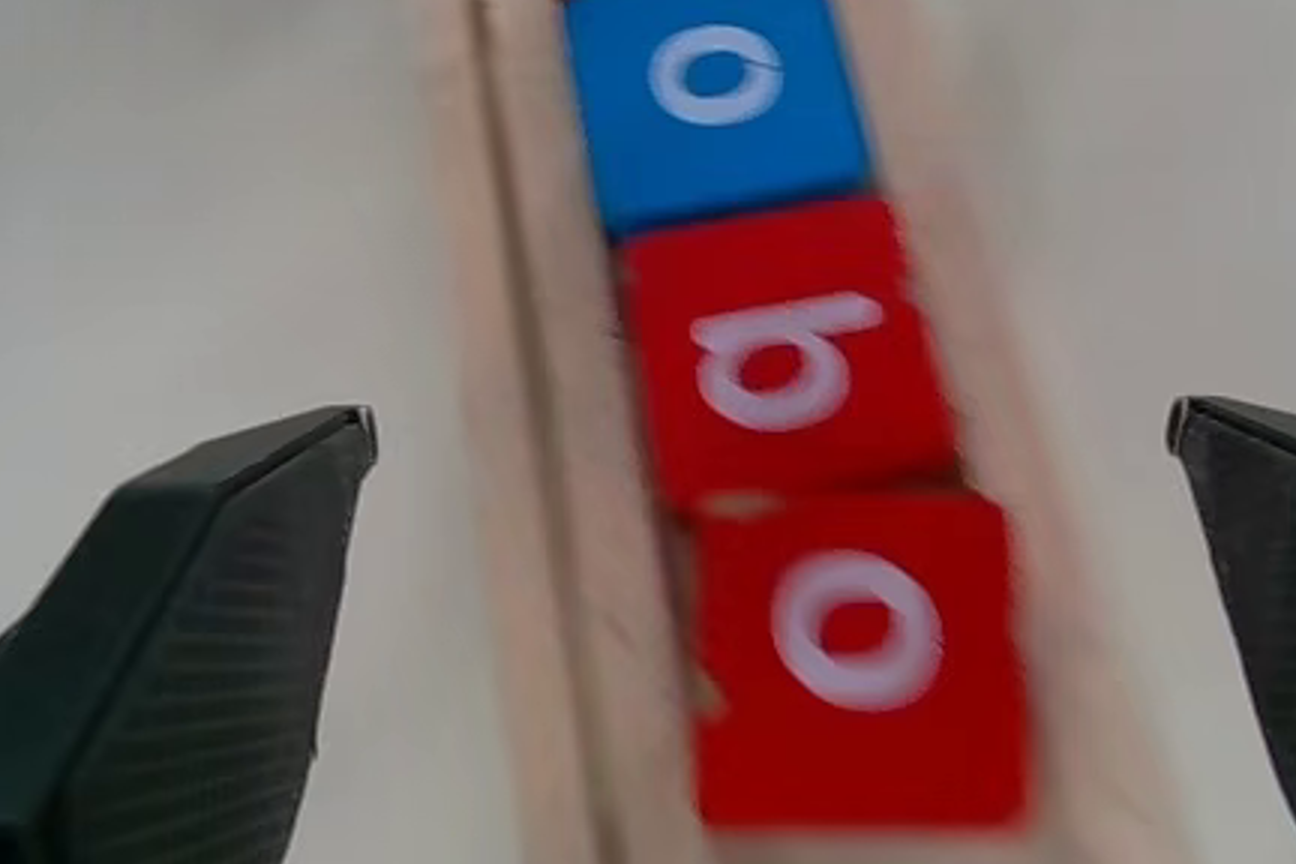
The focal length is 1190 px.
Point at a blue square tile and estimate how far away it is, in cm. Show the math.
Location: (715, 88)
Edge pixels: (584, 118), (843, 67)
Apparent size = √((843 − 584)² + (118 − 67)²) = 264 px
Real size ≈ 2.9 cm
Distance from the camera = focal length × real size / apparent size = 1190 × 2.9 / 264 = 13.1 cm
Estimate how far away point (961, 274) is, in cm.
13.2
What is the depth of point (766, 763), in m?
0.102
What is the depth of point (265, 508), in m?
0.079
